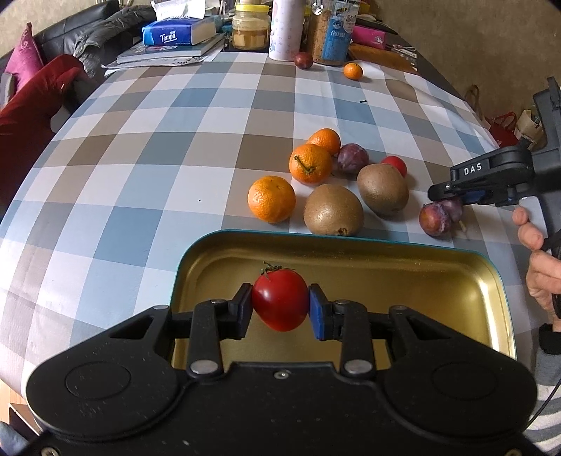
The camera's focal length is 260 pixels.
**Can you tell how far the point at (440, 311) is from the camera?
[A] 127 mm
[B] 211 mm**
[B] 211 mm

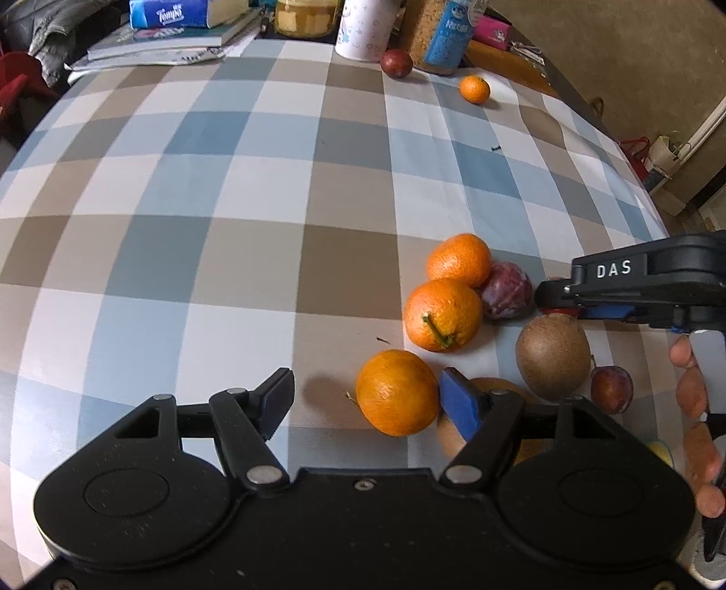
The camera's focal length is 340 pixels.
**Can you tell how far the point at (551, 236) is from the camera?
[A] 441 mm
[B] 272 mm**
[B] 272 mm

